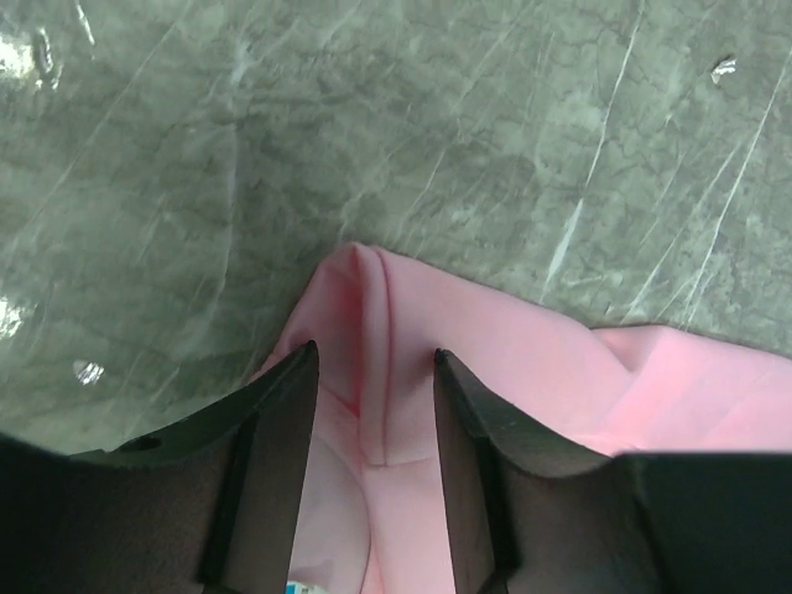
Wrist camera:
- If the goal is to move the gripper away from the pink cloth located at (625, 389), is the correct sideways direction left or right?
- Left.
- Up or down in the image: which way must the pink cloth located at (625, 389) move to reach the small pale scrap located at (727, 67)?
- Up.
- Lateral avoidance of the small pale scrap located at (727, 67): which direction should the gripper move?
- Left.
- Would a 17cm advance along the gripper axis leave the fingertips short of the level of the small pale scrap located at (727, 67)?
- No.
- Is it true that advancing the gripper 5cm would make its fingertips overshoot the pink cloth located at (625, 389)?
- Yes.
